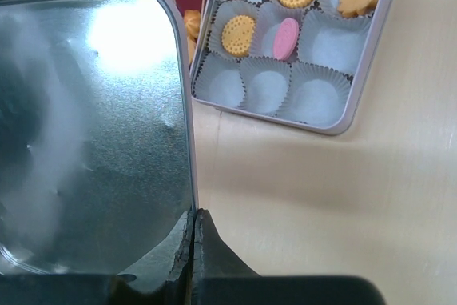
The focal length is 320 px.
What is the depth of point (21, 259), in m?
0.222
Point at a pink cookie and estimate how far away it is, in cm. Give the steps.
Position in the image: (284, 38)
Edge pixels: (280, 59), (291, 18)
Size in the image = sqrt((291 - 280)**2 + (59 - 18)**2) = 42 px
Real size ~ 4.3 cm
Distance from the camera = focal length * real size / size in the image = 320 * 4.3 / 42 = 32.8 cm
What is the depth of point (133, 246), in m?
0.175
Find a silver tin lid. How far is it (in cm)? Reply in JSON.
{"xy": [70, 143], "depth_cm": 16.4}
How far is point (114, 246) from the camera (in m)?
0.181
